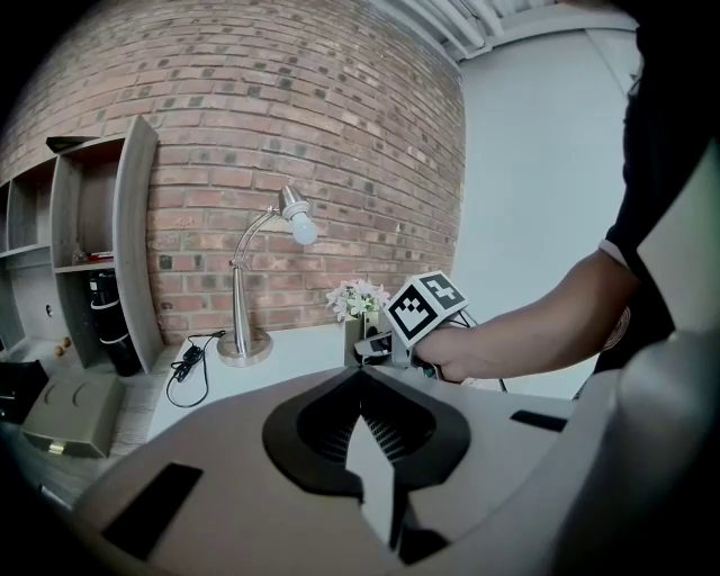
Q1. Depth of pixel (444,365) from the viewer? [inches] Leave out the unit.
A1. 7.8

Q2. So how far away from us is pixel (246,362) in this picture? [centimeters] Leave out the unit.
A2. 36.0

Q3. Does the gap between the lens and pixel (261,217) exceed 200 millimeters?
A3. Yep.

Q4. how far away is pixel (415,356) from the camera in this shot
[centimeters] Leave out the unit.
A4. 20.8

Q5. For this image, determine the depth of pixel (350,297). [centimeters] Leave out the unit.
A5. 50.9

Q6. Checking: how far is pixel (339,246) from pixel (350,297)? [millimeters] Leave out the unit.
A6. 190

